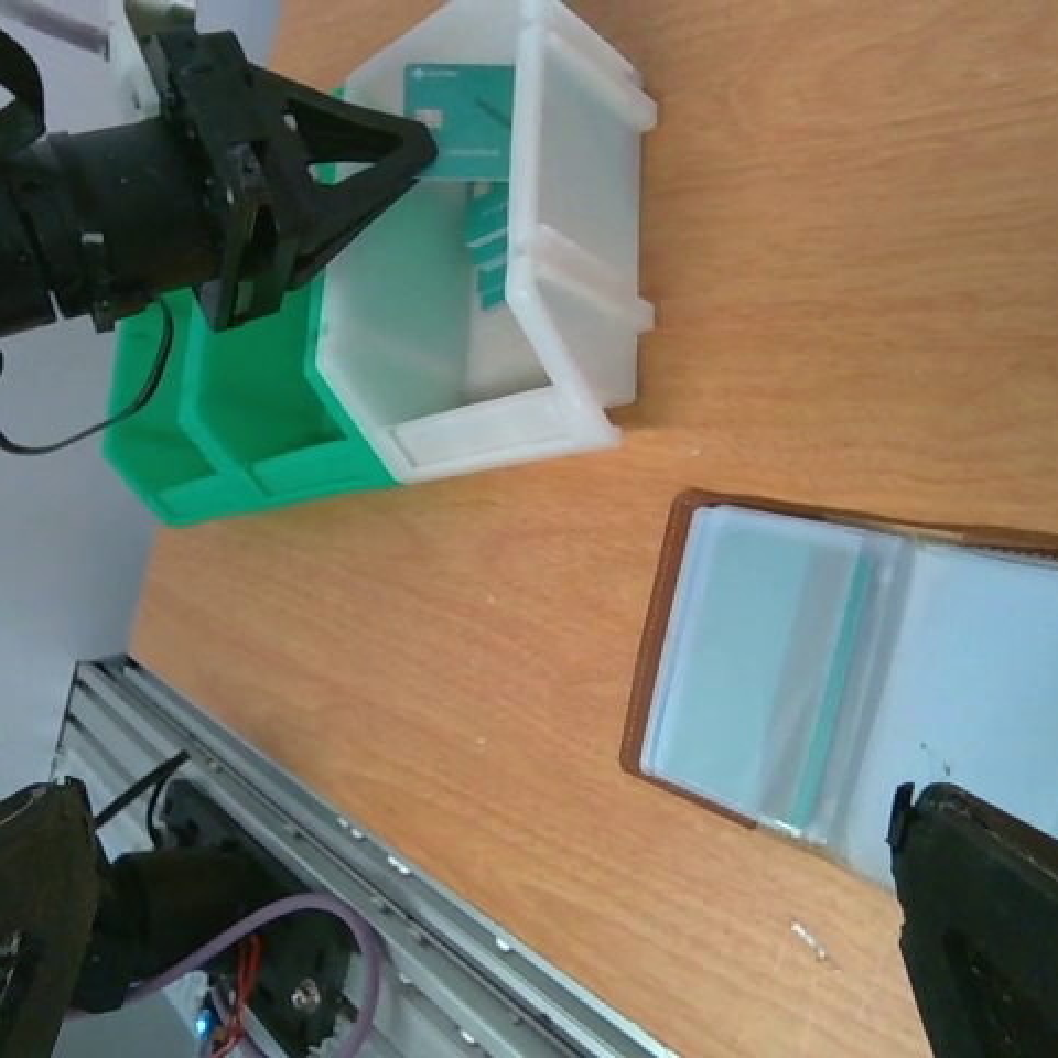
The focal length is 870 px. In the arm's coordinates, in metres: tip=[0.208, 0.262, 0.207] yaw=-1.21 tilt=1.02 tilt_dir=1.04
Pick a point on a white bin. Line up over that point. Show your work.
White bin: pixel (455, 386)
Going straight down, the gripper lands at: (1024, 793)
Offset right in the picture: about -0.210 m
Offset up in the picture: about 0.181 m
Picture right, in the arm's axes = (cos(yaw), sin(yaw)) = (cos(-1.21), sin(-1.21)) = (0.353, -0.936)
Picture up, in the arm's axes = (-sin(yaw), cos(yaw)) = (0.936, 0.353)
Move = offset right * picture right + offset up * picture up = -0.210 * (0.353, -0.936) + 0.181 * (0.936, 0.353) = (0.095, 0.260) m
New position = tip + move = (0.208, 0.262) + (0.095, 0.260) = (0.303, 0.522) m
Distance to move = sqrt(0.095^2 + 0.260^2) = 0.277 m
Lined up before the move (within 0.02 m)? 0.277 >= 0.02, so no
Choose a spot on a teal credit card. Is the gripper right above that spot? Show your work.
Teal credit card: pixel (463, 100)
Going straight down, the gripper lands at: (1024, 793)
Offset right in the picture: about -0.144 m
Offset up in the picture: about 0.268 m
Picture right, in the arm's axes = (cos(yaw), sin(yaw)) = (cos(-1.21), sin(-1.21)) = (0.353, -0.936)
Picture up, in the arm's axes = (-sin(yaw), cos(yaw)) = (0.936, 0.353)
Move = offset right * picture right + offset up * picture up = -0.144 * (0.353, -0.936) + 0.268 * (0.936, 0.353) = (0.200, 0.229) m
New position = tip + move = (0.208, 0.262) + (0.200, 0.229) = (0.408, 0.491) m
Distance to move = sqrt(0.200^2 + 0.229^2) = 0.304 m
Lined up (within 0.02 m)? 0.304 >= 0.02, so no
